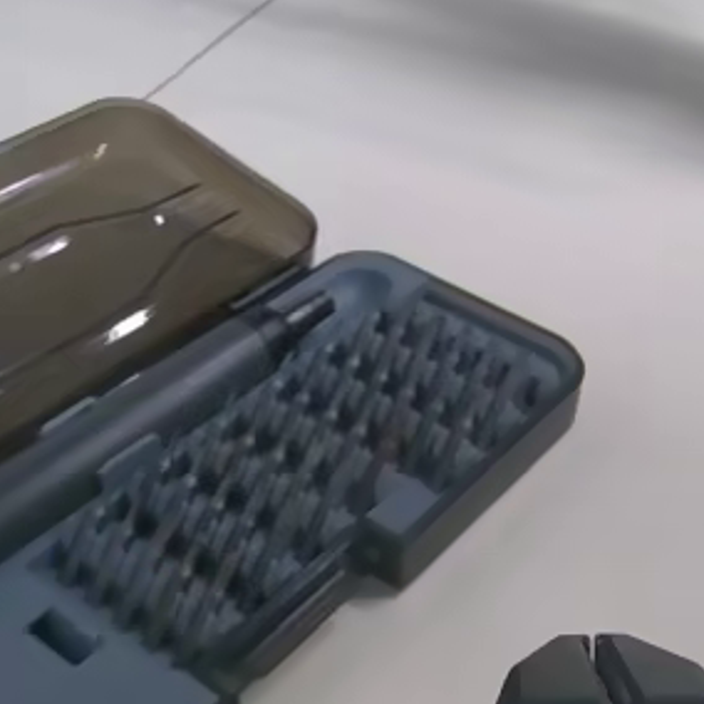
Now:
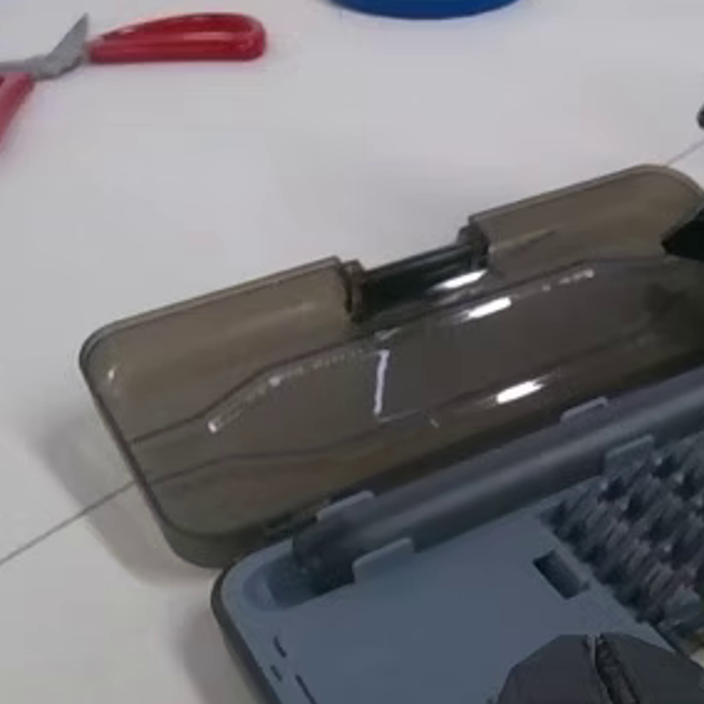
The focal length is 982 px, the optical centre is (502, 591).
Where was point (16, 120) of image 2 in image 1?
out of view
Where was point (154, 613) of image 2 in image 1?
out of view
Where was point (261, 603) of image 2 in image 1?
out of view
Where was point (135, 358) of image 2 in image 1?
out of view
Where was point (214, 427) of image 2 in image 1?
out of view
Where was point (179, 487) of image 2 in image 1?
out of view
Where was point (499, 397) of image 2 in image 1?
out of view
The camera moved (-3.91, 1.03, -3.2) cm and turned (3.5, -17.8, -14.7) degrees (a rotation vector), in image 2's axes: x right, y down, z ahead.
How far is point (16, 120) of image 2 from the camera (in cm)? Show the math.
Match in image 1: out of view, so can't triangulate
Depth ≈ 46.6 cm
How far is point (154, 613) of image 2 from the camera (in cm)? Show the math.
Match in image 1: out of view, so can't triangulate
Depth ≈ 25.2 cm
